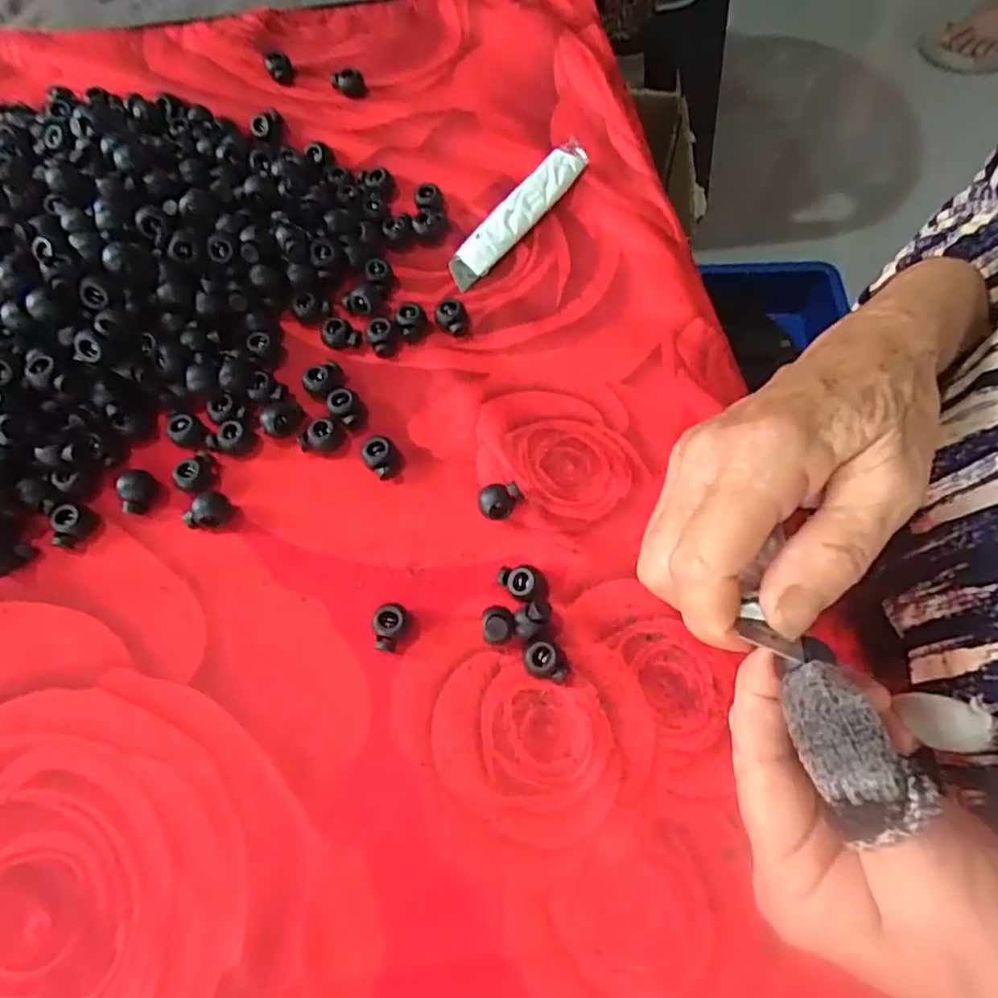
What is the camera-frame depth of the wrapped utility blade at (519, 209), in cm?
33.5
